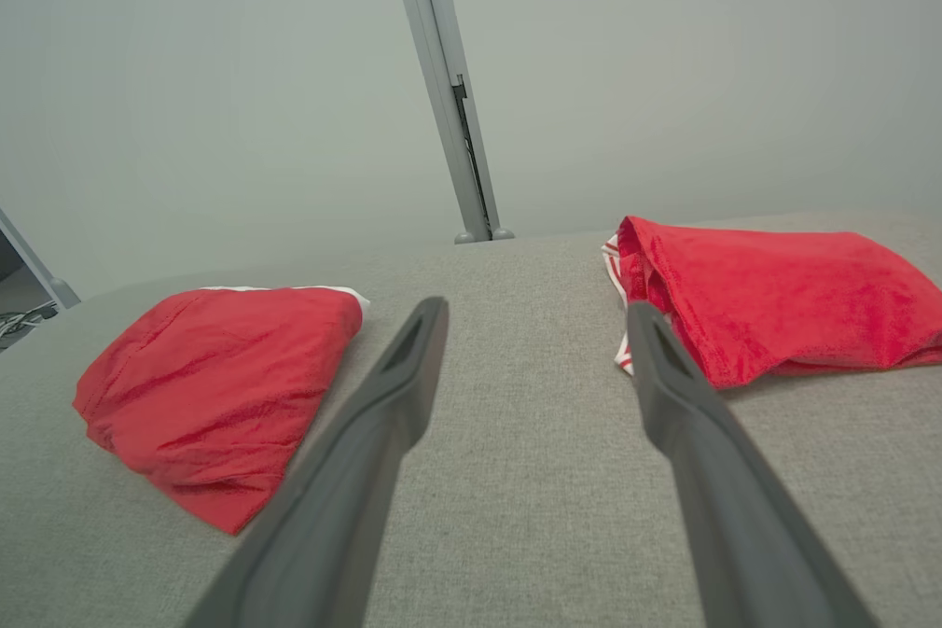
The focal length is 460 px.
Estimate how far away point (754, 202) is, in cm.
75.0
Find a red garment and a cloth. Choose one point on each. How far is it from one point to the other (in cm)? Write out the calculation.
Red garment: pixel (201, 388), depth ≈ 29.2 cm
Cloth: pixel (790, 304), depth ≈ 28.7 cm
Difference across the image ≈ 37.9 cm
Depth difference = 29.2 − 28.7 = 0.5 cm
Distance = √(difference across the image² + depth difference²) = √(37.9² + 0.5²) = 37.9 cm
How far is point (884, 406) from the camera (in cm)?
25.8
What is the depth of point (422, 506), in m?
0.247
